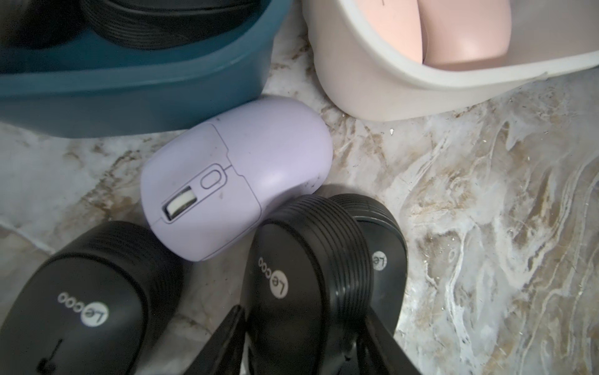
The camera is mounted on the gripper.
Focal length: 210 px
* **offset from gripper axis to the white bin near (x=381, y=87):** right: 39 millimetres; up: 86 millimetres
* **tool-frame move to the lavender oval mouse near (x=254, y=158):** left: 19 millimetres; up: 58 millimetres; forward: 31 millimetres
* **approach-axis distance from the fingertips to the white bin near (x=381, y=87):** 44 millimetres
